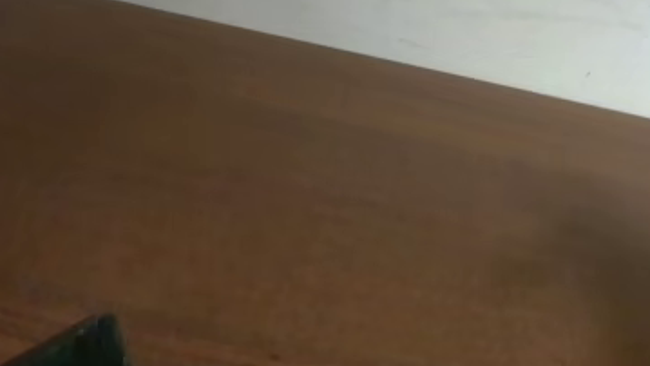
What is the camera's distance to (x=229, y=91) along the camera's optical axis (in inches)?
20.63

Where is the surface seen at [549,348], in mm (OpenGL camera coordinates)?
(125, -93, -320)

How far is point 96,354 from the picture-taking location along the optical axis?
3.74 inches

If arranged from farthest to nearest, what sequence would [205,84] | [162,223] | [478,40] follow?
[478,40]
[205,84]
[162,223]

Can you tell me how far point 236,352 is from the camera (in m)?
0.304

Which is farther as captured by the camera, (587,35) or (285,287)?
(587,35)

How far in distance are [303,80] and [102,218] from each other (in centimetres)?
24.4

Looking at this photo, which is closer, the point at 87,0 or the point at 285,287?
the point at 285,287

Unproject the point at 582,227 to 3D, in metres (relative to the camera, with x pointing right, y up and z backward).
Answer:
(0.189, -0.033, -0.413)

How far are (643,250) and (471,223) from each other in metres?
0.128

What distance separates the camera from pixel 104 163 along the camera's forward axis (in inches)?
16.48

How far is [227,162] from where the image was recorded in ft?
1.428

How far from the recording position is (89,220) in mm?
372

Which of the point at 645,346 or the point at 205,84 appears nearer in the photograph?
the point at 645,346

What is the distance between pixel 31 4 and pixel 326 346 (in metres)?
0.504

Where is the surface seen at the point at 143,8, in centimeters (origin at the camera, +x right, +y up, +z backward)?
(-19.2, 18.9, -65.7)

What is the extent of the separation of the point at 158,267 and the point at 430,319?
15.3 centimetres

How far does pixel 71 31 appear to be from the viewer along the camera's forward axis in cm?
58.2

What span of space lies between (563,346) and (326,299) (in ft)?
0.445

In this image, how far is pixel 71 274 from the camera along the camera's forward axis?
337 mm

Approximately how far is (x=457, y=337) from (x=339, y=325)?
0.064m

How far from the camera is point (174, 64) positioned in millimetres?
554

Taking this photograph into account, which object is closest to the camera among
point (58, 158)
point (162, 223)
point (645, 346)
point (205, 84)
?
point (645, 346)
